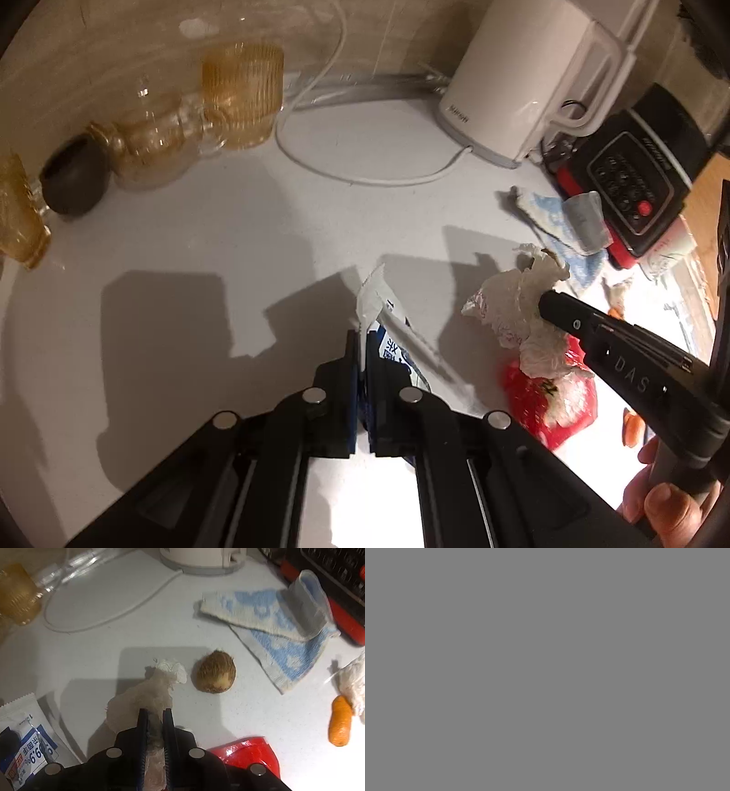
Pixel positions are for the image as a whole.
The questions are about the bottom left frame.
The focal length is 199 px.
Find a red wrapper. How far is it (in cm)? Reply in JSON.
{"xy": [244, 756], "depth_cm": 13.2}
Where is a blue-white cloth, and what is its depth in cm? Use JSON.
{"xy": [277, 625], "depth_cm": 19.5}
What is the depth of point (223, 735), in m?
0.152
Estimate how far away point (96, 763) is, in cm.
6.8
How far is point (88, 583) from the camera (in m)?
0.301
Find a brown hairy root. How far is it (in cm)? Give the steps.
Position in the image: (216, 673)
Opposite edges: (198, 668), (235, 675)
Size in the image = sqrt((235 - 198)^2 + (675 - 668)^2) = 38 px
Physical size: about 3.2 cm
Depth = focal length * physical size / size in the image = 199 * 3.2 / 38 = 16.8 cm
